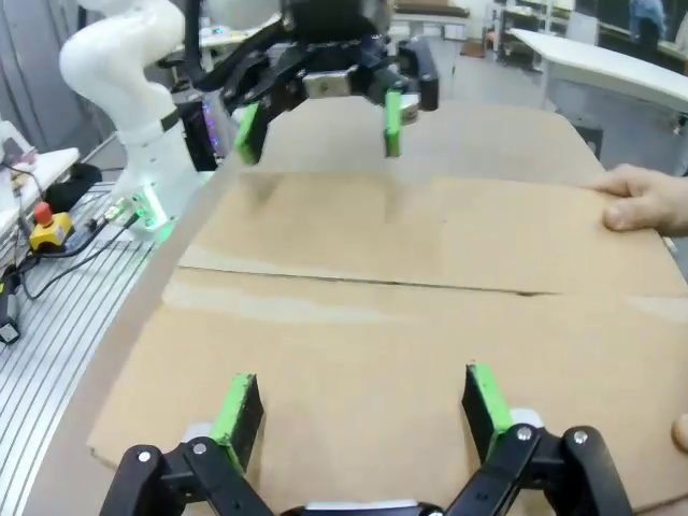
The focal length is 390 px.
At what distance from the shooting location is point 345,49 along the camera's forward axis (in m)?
0.25

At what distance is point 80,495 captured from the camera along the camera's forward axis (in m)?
0.21

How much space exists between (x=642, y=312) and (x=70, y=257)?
2.681ft

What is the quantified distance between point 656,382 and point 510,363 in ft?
0.27

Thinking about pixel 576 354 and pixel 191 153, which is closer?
pixel 576 354

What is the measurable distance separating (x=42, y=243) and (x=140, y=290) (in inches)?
18.85

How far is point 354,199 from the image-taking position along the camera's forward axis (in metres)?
0.27

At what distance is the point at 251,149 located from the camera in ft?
0.77

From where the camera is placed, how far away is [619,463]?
11.8cm

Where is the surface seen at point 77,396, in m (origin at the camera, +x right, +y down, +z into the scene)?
(-0.237, 0.115, 0.274)

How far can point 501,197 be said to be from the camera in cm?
26.3

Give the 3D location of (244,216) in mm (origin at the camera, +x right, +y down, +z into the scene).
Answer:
(-70, -34, 264)

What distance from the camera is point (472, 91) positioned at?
9.186 ft

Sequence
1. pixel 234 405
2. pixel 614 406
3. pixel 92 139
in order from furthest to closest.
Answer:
pixel 92 139
pixel 614 406
pixel 234 405

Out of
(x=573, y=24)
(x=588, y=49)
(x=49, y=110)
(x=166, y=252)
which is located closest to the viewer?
(x=166, y=252)

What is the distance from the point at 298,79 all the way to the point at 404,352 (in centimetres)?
20.1

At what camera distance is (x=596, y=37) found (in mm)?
3243

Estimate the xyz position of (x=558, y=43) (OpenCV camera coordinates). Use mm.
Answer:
(875, -912, 1239)

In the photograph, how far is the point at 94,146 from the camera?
260.6 cm

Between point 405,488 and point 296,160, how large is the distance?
0.48m

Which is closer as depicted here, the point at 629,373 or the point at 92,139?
the point at 629,373

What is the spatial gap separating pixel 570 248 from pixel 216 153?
220.5cm

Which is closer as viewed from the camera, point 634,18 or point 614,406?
point 614,406
